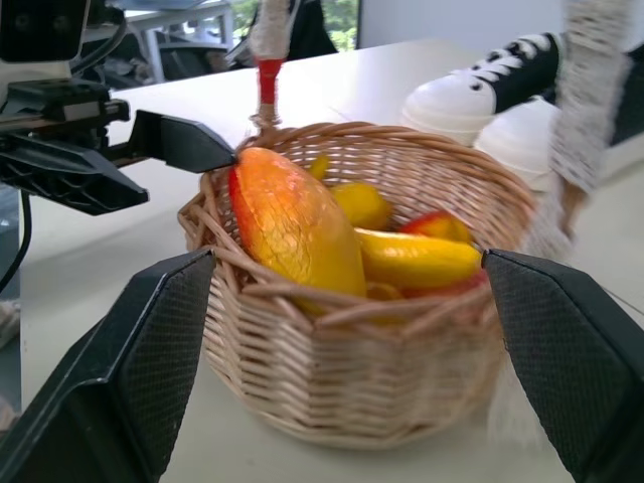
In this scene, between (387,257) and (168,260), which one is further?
(387,257)

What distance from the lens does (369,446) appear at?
19.5 centimetres

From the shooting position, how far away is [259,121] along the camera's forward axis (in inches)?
10.13

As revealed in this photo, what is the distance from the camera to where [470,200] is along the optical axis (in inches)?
10.46

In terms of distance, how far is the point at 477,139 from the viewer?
41.9 cm

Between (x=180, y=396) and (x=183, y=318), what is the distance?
15 millimetres

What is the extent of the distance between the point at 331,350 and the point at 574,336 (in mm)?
99

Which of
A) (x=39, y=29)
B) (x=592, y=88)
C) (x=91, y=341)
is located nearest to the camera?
(x=91, y=341)

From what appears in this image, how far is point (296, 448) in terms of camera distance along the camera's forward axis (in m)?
0.201

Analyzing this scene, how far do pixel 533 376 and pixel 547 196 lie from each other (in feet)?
0.282

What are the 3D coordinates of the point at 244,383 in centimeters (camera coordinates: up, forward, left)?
(-7.1, 19.6, 3.6)

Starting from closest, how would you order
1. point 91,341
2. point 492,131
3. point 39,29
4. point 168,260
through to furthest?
point 91,341, point 168,260, point 39,29, point 492,131

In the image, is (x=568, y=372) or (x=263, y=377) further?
(x=263, y=377)

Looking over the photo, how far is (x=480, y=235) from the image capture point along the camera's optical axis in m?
0.261

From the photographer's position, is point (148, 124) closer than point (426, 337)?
No

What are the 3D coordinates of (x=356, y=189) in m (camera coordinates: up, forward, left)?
(0.038, 0.297, -0.030)

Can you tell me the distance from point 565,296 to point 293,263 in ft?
0.386

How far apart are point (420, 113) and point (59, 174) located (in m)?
0.400

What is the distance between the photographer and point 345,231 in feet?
0.630

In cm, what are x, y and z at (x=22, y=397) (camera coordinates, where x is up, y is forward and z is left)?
(-9.2, 23.0, 17.3)

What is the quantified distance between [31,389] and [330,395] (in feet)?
0.604

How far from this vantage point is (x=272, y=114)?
0.838 feet

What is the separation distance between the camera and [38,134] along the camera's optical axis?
172 millimetres
